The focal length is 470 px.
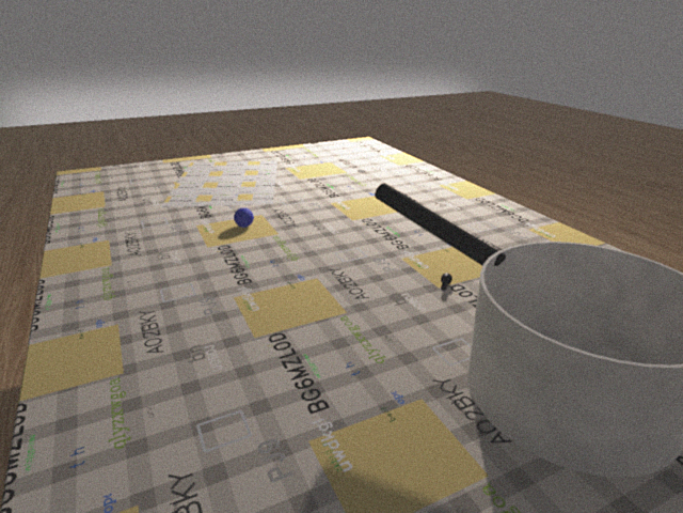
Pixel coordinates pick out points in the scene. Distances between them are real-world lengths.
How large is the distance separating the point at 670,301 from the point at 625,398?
6.63 inches

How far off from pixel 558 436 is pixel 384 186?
32.0cm

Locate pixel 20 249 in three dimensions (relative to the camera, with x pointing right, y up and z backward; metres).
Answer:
(-1.424, 0.031, -2.097)

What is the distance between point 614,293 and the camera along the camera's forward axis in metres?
0.50

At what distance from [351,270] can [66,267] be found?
1.345 feet

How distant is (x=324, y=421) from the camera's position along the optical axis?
0.43 m

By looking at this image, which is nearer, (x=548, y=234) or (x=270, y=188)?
(x=548, y=234)

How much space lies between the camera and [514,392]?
15.38 inches

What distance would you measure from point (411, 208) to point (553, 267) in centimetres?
16.6

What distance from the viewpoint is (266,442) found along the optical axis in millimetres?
406

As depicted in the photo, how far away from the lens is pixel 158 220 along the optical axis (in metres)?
0.83

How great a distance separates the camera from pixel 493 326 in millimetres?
398

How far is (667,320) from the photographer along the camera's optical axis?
0.46 m

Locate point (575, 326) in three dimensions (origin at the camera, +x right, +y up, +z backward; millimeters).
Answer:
(264, -79, -532)

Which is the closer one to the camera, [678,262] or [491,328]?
[491,328]

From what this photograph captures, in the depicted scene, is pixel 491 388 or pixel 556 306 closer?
pixel 491 388

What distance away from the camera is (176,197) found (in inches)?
36.94
